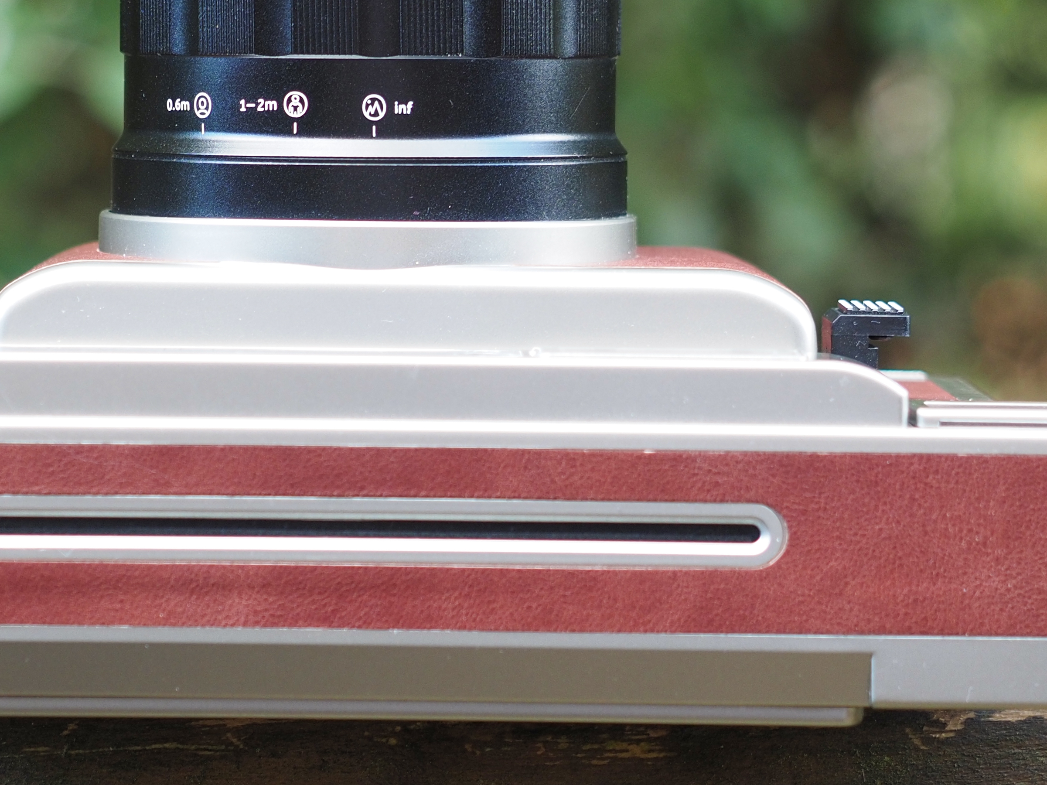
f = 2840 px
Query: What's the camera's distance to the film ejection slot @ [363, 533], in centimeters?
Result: Around 38.9 centimeters.
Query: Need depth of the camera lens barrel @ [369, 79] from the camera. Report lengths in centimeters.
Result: Around 42.5 centimeters.
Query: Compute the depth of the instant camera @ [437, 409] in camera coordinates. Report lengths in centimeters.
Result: Around 38.5 centimeters.
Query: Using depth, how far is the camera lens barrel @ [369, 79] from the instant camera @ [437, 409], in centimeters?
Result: Around 6.3 centimeters.
